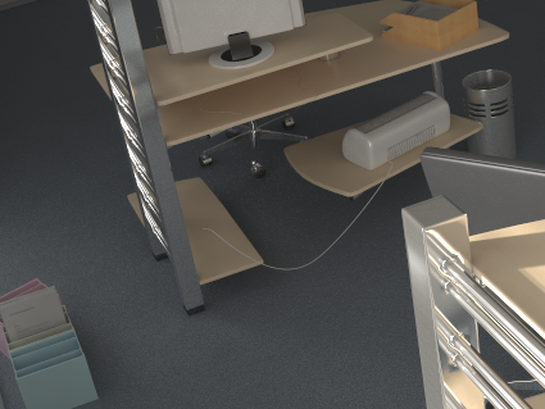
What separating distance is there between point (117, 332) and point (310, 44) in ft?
4.34

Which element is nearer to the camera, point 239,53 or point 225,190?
point 239,53

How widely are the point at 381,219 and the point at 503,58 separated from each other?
1641 mm

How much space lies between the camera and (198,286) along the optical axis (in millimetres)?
4334

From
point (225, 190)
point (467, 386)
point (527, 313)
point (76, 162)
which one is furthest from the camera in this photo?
point (76, 162)

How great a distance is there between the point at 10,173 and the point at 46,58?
159 cm

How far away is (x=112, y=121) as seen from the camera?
20.1ft

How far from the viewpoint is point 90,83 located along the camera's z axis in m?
6.66

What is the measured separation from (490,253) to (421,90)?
4.14 meters

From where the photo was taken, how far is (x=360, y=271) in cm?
445

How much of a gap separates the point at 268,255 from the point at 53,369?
1.12m

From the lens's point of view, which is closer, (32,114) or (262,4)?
(262,4)

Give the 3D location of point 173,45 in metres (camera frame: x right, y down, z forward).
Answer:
(-0.36, -0.58, 4.17)

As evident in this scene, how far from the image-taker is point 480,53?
6.08 meters

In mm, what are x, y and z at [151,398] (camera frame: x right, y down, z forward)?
(-424, 681, 3971)

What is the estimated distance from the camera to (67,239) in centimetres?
508

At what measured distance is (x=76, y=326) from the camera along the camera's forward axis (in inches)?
175

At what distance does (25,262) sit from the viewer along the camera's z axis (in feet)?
16.3

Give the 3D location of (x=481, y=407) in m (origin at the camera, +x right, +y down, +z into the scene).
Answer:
(0.34, 0.33, 1.85)

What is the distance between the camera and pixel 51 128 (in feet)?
20.3

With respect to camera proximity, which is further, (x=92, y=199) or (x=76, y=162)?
(x=76, y=162)

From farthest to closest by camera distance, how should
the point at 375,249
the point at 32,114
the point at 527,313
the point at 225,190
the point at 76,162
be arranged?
1. the point at 32,114
2. the point at 76,162
3. the point at 225,190
4. the point at 375,249
5. the point at 527,313

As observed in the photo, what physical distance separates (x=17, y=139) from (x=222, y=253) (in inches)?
83.4
